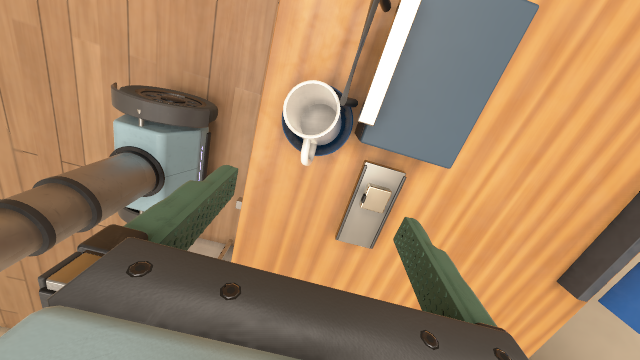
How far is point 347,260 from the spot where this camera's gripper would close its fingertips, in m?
0.411

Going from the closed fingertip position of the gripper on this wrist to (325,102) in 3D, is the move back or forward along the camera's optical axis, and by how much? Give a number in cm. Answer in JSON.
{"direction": "forward", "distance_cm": 21.8}

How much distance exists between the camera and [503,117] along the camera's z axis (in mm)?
397

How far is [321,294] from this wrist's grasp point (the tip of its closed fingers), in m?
0.092

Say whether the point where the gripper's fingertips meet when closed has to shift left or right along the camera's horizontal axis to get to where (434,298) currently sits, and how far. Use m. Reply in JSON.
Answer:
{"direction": "right", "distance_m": 0.051}

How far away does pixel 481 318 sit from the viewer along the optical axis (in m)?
0.087

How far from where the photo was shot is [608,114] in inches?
15.43

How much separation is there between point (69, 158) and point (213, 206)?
5.562ft

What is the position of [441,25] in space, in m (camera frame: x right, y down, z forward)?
(0.150, -0.191, 0.286)

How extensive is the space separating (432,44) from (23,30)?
1663 millimetres

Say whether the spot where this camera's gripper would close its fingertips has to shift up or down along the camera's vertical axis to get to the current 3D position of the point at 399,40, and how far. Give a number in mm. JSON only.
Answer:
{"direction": "up", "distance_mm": 184}

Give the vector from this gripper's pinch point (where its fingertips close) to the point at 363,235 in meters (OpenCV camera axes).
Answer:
(0.090, 0.098, 0.326)

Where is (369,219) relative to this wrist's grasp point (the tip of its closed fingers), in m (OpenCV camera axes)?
(0.099, 0.062, 0.311)

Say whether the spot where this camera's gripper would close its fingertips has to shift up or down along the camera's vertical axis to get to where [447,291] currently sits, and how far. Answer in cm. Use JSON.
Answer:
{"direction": "down", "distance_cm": 3.0}

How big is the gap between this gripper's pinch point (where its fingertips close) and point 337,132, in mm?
229

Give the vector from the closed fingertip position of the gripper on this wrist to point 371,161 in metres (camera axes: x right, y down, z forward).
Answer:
(0.096, -0.051, 0.277)

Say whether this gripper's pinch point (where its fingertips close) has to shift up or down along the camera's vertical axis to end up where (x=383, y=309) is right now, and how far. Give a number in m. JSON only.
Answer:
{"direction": "down", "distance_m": 0.018}

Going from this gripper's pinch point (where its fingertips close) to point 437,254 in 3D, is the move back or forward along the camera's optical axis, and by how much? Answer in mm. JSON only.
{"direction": "back", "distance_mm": 33}

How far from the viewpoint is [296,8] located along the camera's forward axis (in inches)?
13.46

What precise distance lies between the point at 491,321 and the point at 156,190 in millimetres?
1035
